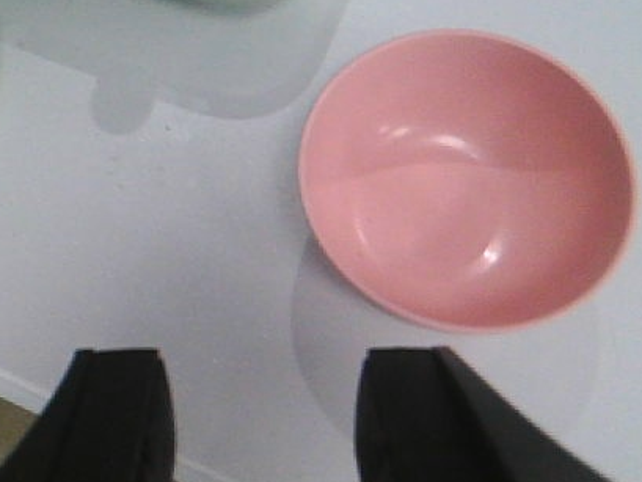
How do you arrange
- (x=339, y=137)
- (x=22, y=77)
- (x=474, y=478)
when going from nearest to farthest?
(x=474, y=478) < (x=339, y=137) < (x=22, y=77)

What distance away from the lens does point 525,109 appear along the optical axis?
0.356 meters

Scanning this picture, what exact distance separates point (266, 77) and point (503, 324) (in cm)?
17.5

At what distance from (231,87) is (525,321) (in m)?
0.185

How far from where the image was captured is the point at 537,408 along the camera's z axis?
34.6cm

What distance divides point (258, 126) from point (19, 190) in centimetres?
11.9

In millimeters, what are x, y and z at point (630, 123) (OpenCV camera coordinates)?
(152, -59, 399)

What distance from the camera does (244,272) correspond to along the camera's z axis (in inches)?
13.91

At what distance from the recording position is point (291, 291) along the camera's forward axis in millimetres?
353

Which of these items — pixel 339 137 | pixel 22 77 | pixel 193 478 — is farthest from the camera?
pixel 22 77

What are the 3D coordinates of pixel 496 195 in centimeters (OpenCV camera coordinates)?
(7.9, -2.1, 36.1)

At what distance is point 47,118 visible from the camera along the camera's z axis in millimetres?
367

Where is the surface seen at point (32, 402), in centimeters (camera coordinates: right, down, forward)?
(-12.3, 6.9, 32.5)

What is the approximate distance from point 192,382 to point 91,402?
24.4cm

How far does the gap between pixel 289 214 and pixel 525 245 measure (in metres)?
0.105

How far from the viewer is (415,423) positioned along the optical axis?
0.316 feet

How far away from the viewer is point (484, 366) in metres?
0.350

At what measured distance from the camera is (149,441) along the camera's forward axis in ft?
0.305

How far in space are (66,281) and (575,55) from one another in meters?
0.278

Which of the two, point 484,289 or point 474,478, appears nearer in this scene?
point 474,478

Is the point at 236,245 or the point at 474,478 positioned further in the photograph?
the point at 236,245

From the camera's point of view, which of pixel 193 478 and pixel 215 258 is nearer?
pixel 193 478

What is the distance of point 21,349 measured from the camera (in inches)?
13.01
